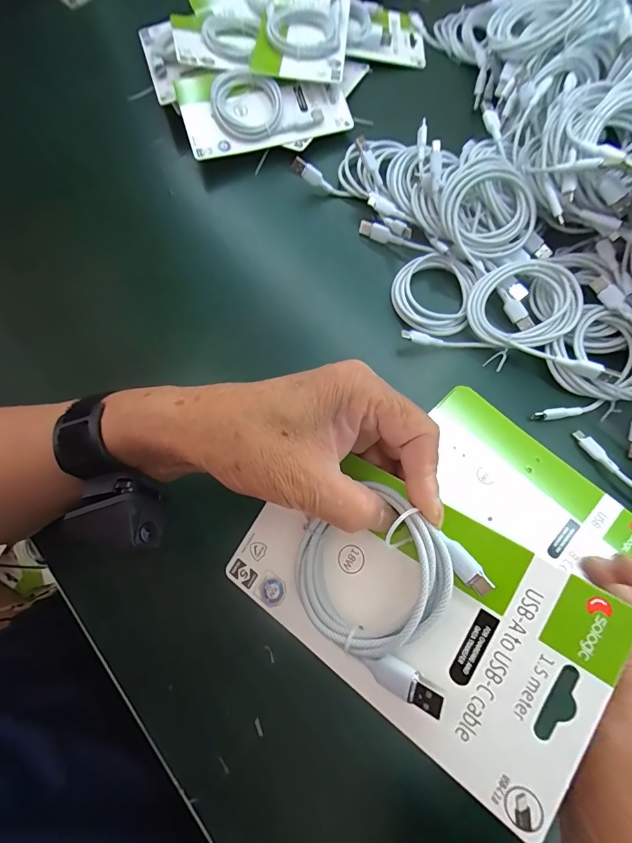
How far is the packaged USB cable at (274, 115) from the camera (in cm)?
42.3
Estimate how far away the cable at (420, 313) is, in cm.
36.3
